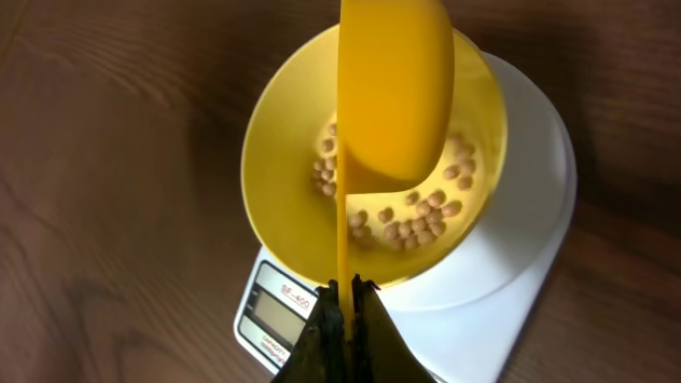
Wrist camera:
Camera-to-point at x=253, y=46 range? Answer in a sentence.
The camera is 313 mm from the point at x=253, y=46.
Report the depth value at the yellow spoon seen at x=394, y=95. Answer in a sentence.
That's 97 mm.
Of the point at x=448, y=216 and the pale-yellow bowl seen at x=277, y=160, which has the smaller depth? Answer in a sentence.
Pretty sure it's the point at x=448, y=216.
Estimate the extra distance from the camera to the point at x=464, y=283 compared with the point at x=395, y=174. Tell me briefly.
Roughly 56 mm farther from the camera.
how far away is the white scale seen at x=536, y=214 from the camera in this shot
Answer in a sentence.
The white scale seen at x=536, y=214 sits about 152 mm away.
